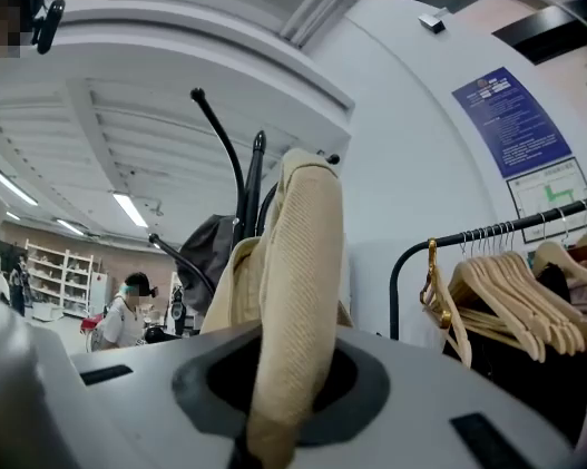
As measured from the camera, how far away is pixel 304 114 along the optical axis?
85.3 centimetres

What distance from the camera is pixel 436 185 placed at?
21.58 inches

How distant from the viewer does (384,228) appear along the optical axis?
735 millimetres

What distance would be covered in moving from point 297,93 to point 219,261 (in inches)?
39.64

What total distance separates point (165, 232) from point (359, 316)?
16.208 feet

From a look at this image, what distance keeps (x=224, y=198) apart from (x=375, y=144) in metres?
2.141

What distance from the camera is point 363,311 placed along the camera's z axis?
0.742 meters

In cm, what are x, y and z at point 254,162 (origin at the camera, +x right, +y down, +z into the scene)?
(-7.7, -14.4, 31.3)

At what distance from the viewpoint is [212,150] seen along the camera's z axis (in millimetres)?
1413

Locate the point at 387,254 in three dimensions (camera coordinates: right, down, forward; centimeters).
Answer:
(42.2, 9.0, 70.5)

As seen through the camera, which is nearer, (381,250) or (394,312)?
(394,312)

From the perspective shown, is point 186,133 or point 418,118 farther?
point 186,133

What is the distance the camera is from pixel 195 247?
0.967 ft

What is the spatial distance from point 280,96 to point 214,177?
1.400 metres

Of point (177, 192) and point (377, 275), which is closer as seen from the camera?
point (377, 275)

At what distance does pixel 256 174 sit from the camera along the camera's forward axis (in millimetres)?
306

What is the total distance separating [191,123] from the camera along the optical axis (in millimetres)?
1082

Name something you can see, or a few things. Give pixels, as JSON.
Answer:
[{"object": "cloth", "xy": [299, 260]}]
